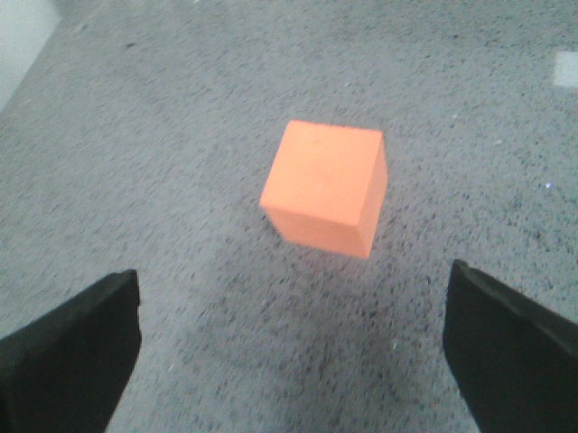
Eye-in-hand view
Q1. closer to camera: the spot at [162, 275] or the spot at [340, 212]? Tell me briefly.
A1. Should be the spot at [340, 212].

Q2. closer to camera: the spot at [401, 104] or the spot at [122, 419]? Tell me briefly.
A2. Should be the spot at [122, 419].

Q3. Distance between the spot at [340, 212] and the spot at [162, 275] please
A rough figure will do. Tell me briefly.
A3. I'd say 0.16 m.

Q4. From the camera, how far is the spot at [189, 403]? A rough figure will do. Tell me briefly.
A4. I'd estimate 0.28 m.

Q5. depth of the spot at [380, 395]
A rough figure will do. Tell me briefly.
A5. About 0.26 m.

